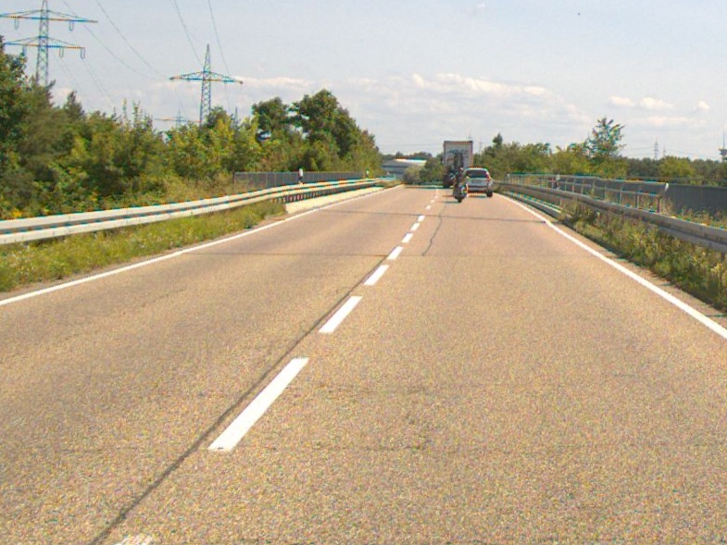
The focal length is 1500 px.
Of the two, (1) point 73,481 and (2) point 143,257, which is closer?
(1) point 73,481

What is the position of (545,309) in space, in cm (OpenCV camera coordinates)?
(203, 40, 1664)

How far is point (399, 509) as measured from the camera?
714 centimetres

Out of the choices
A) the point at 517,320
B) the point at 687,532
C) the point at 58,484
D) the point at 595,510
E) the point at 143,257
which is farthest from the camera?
the point at 143,257

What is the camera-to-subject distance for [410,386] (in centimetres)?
1098

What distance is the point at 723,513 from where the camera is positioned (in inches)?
267

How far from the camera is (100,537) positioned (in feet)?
21.5

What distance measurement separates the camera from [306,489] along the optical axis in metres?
7.46

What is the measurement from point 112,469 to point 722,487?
3164mm

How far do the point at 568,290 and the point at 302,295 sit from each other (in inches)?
136

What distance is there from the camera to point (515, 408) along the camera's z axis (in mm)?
9872

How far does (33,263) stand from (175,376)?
9.07 meters

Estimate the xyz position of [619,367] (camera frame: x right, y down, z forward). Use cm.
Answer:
(202, 73, 1177)

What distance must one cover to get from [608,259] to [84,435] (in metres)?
18.2

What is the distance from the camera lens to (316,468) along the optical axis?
796cm

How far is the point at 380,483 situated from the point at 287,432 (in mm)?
1624

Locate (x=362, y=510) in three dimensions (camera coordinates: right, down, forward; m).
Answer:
(0.00, 1.03, 6.97)

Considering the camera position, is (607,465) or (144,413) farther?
(144,413)

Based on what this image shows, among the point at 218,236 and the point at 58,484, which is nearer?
the point at 58,484

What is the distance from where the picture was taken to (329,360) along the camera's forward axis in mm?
12425

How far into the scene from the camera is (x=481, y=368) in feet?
38.8

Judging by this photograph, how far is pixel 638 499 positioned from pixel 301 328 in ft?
26.6

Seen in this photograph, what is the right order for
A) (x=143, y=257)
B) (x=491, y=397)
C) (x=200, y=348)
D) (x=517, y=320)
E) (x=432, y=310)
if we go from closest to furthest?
(x=491, y=397)
(x=200, y=348)
(x=517, y=320)
(x=432, y=310)
(x=143, y=257)
